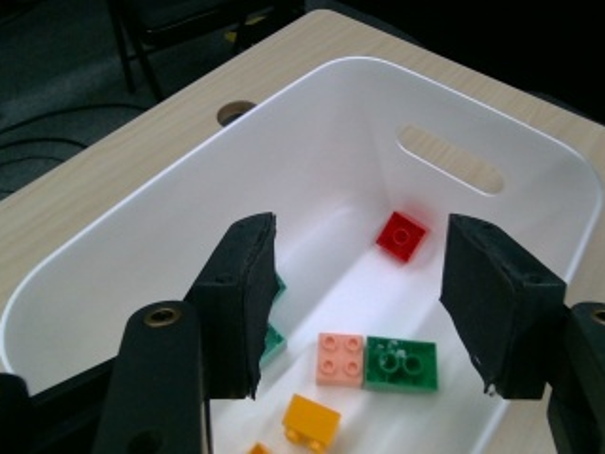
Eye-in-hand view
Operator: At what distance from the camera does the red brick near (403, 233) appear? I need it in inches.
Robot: 13.0 inches
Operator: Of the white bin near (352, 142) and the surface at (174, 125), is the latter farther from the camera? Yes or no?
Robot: Yes
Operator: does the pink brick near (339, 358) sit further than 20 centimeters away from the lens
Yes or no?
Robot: Yes
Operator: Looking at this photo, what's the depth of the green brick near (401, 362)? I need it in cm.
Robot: 27.1 centimeters
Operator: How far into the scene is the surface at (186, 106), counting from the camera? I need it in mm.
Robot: 474 millimeters
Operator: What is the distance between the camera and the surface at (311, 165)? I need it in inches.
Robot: 12.3 inches
